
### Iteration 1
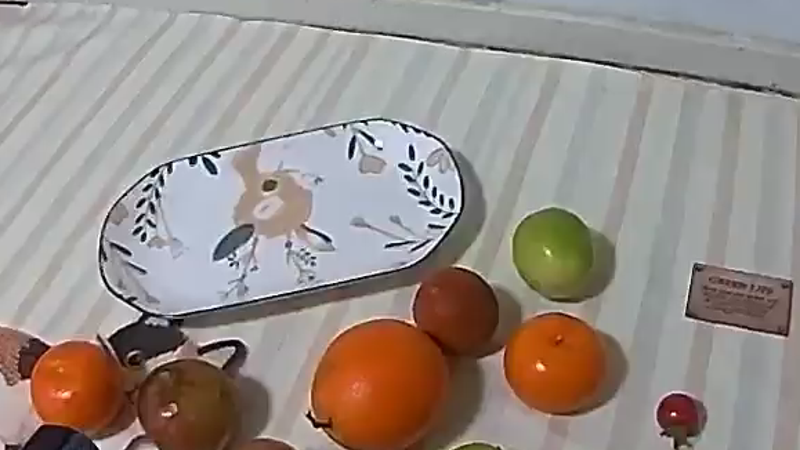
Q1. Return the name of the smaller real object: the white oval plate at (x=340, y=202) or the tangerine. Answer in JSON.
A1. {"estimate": "tangerine"}

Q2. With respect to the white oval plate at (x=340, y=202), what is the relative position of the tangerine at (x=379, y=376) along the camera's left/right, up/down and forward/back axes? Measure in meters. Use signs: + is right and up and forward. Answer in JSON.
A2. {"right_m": 0.045, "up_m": -0.097, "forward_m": -0.175}


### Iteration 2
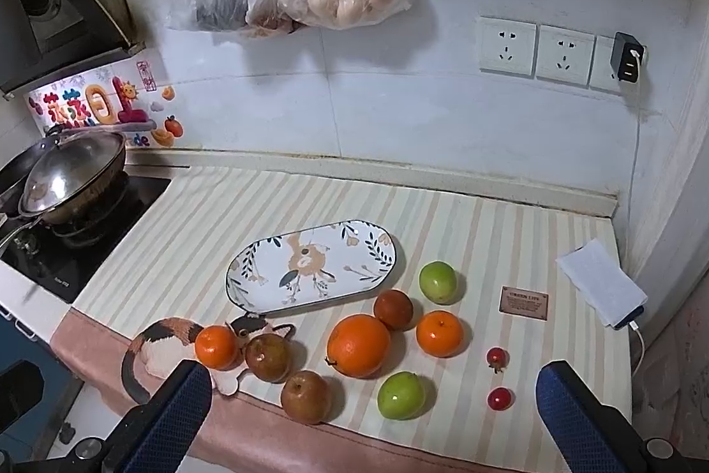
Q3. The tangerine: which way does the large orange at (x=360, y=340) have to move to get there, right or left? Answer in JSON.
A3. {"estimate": "left"}


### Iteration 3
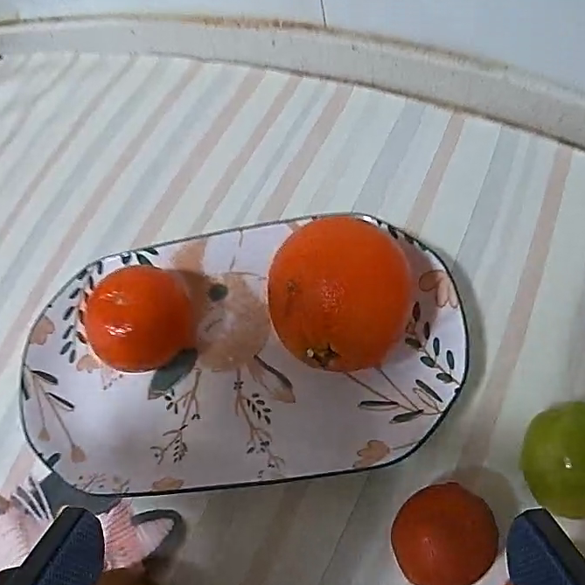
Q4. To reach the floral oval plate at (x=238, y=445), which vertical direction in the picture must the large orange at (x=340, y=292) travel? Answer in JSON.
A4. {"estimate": "down"}

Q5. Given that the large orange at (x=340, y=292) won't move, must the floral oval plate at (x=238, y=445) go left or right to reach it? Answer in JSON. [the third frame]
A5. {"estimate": "right"}

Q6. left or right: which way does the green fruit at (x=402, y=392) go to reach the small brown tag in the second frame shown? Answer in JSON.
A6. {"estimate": "right"}

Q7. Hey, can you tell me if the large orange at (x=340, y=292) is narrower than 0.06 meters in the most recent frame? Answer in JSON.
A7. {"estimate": false}

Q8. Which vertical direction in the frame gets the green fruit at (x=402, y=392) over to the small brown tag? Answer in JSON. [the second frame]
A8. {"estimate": "up"}

